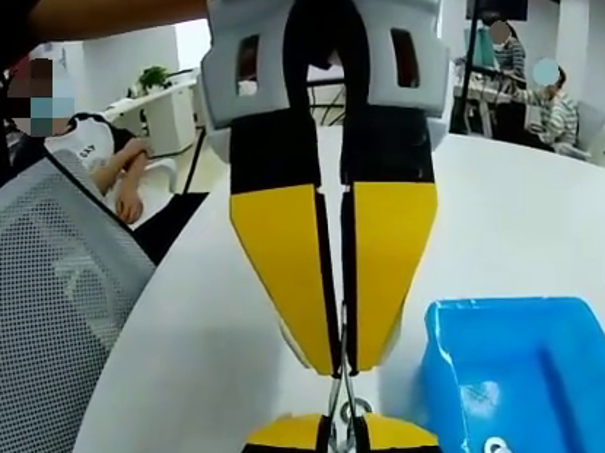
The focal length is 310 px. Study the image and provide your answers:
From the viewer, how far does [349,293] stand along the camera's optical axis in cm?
7.1

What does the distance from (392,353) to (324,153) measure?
0.383m

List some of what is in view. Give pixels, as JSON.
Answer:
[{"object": "tweezers", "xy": [344, 402]}]

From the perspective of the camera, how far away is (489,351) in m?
0.164

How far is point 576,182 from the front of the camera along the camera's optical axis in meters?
0.430

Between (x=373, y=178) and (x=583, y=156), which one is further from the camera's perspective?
(x=583, y=156)

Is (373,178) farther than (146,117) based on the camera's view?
No

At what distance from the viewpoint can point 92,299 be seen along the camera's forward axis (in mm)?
229

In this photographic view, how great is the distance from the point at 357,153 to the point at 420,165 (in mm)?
16

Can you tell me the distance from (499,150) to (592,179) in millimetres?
246

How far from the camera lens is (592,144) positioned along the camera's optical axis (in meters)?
1.326

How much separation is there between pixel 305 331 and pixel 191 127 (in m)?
3.686

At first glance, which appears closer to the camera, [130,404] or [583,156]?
[130,404]

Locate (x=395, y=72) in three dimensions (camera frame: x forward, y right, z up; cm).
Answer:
(7.8, 2.5, 4.6)

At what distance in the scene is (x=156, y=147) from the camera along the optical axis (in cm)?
323.1

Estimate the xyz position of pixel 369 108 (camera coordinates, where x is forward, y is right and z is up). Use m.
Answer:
(0.076, 0.017, 0.032)

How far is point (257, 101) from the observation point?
0.079m

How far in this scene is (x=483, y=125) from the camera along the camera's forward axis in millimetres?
1884
